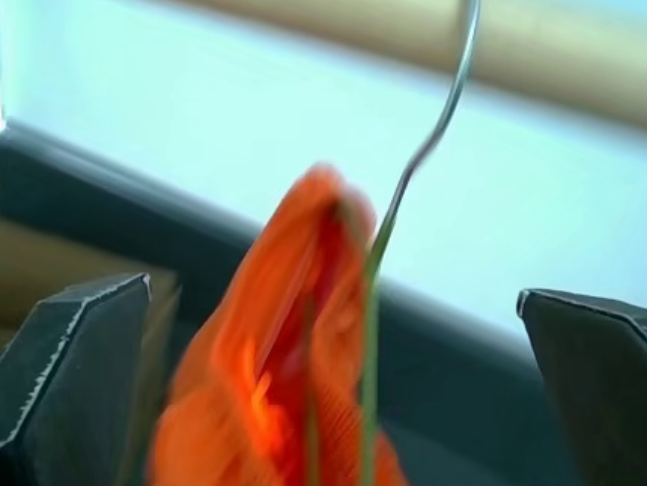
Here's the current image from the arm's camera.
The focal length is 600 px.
3D dist point x=587, y=385 to point x=580, y=379 (centimetres)	0.2
Euclidean point x=643, y=467–point x=555, y=400 (centimetres)	2.2
point x=643, y=467 depth from viewpoint (centimetres)	7.5
